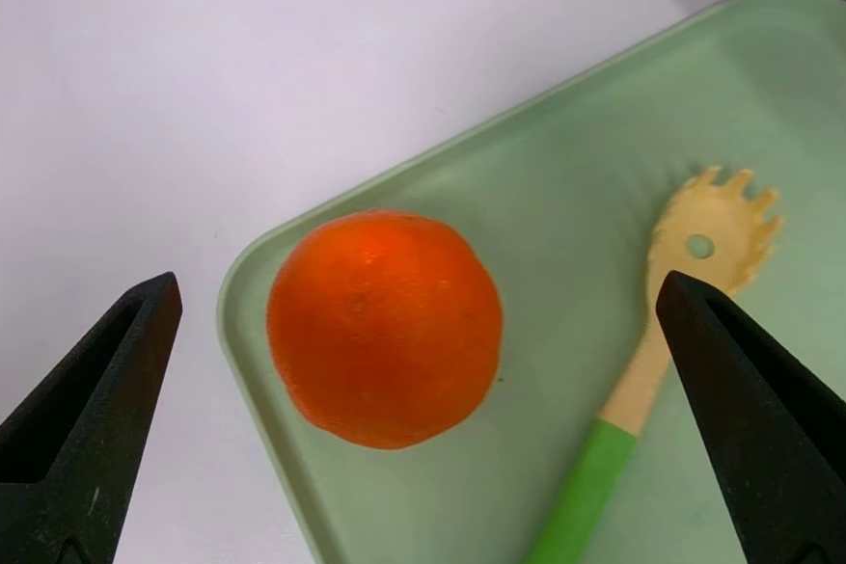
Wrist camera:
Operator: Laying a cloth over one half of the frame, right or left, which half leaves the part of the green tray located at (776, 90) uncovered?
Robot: left
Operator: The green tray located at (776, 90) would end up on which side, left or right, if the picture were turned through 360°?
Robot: right
